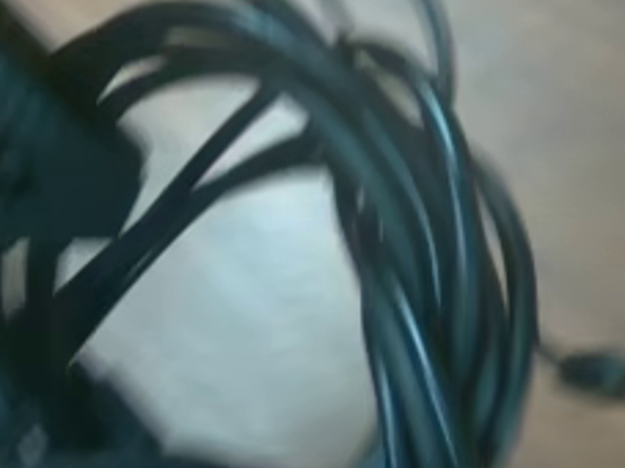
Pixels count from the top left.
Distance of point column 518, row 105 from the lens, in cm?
32.8cm
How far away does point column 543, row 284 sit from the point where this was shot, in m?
0.297m
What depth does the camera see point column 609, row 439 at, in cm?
27.0cm
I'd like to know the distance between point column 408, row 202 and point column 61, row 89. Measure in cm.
5.4cm
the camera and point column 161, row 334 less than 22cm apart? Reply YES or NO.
NO
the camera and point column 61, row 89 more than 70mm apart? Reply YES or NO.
YES
